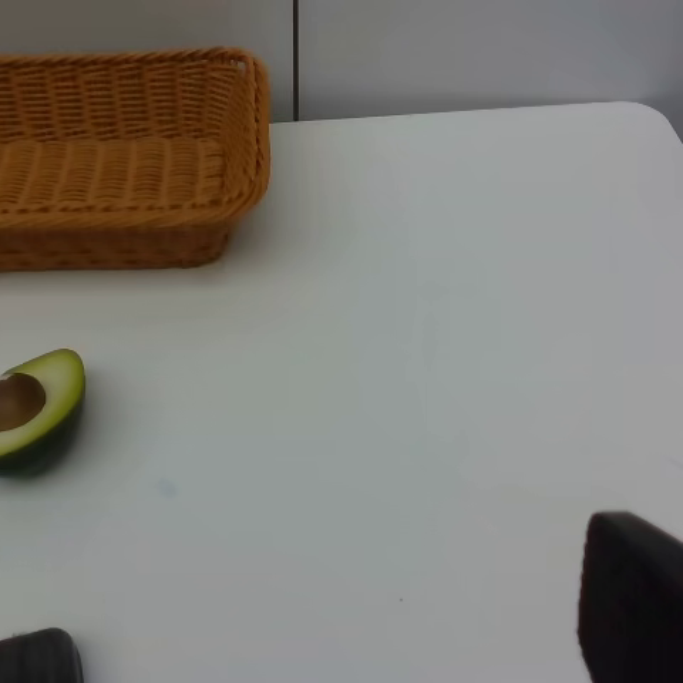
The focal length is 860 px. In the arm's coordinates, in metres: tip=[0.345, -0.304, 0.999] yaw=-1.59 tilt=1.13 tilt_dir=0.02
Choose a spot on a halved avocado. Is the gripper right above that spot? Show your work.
Halved avocado: at (22, 413)
Spot straight below the gripper: below the image
Offset right in the image: about -0.116 m
Offset up in the image: about 0.211 m
Image right, in the arm's axes = (cos(yaw), sin(yaw)) = (cos(-1.59), sin(-1.59)) = (-0.019, -1.000)
Image up, in the arm's axes = (-sin(yaw), cos(yaw)) = (1.000, -0.019)
Move = offset right * image right + offset up * image up = -0.116 * (-0.019, -1.000) + 0.211 * (1.000, -0.019) = (0.213, 0.112) m
Target = tip + move = (0.345, -0.304) + (0.213, 0.112) = (0.558, -0.192) m
Length of the move = sqrt(0.213^2 + 0.112^2) = 0.241 m
Lined up (within 0.02 m)? 0.241 >= 0.02, so no
